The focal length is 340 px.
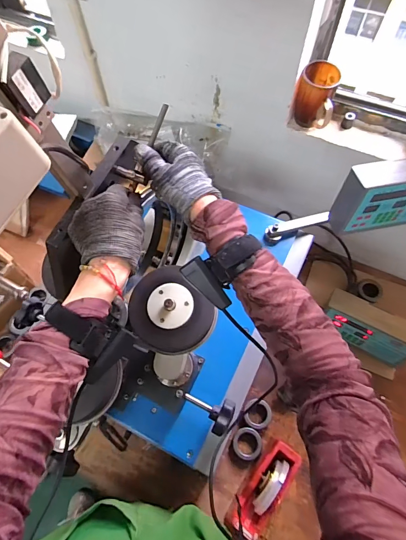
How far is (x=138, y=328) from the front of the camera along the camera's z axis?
1.703 ft

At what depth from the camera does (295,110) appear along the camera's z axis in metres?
0.753

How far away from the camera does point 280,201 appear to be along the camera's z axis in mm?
1006

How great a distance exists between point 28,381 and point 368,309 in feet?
2.437

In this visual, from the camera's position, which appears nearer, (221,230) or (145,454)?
(221,230)

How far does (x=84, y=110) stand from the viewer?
1.013 m

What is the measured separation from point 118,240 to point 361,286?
79.4cm

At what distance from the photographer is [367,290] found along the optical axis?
3.118 ft

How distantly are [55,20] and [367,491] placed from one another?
1.108m

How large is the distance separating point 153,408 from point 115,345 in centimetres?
35.3

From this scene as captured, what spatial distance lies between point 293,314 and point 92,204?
0.248 metres

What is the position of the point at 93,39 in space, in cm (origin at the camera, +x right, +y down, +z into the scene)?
(-27.6, -58.0, 83.0)

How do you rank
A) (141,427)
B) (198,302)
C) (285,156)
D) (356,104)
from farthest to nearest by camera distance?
1. (285,156)
2. (356,104)
3. (141,427)
4. (198,302)

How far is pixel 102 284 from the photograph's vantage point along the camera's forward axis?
0.353 metres

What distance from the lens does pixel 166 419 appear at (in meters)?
0.676

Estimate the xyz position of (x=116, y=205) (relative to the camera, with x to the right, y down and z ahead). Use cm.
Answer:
(-9.6, -7.2, 37.1)

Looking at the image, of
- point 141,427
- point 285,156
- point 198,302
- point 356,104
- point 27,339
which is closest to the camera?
point 27,339

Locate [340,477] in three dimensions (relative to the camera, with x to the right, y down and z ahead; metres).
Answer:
(0.105, 0.159, 0.264)

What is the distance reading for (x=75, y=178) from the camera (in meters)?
0.386

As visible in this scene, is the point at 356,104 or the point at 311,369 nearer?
the point at 311,369

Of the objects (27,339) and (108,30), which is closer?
(27,339)

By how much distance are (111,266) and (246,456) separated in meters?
0.631

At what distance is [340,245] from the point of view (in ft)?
3.317
